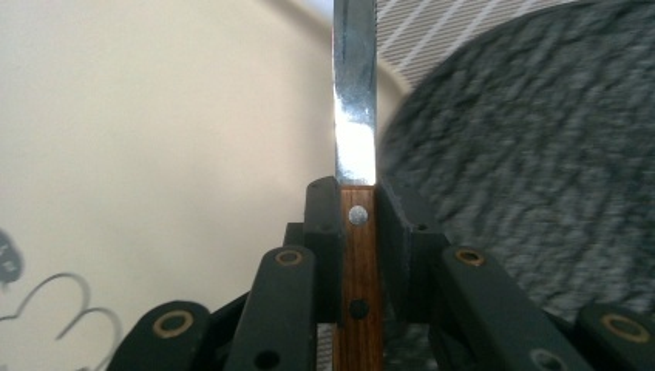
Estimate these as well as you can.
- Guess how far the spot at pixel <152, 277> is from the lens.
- The camera sees the spot at pixel <152, 277> at a depth of 14.8 cm.
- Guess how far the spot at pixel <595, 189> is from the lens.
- The camera sees the spot at pixel <595, 189> at a depth of 13.1 cm.
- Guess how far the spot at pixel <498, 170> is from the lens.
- The camera sees the spot at pixel <498, 170> at a depth of 13.3 cm.
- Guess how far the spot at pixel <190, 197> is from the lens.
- The camera sees the spot at pixel <190, 197> at a depth of 15.4 cm.
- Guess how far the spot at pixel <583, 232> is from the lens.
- The camera sees the spot at pixel <583, 232> at a depth of 12.9 cm.
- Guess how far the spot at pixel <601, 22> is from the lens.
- The camera sees the spot at pixel <601, 22> at a depth of 13.2 cm.
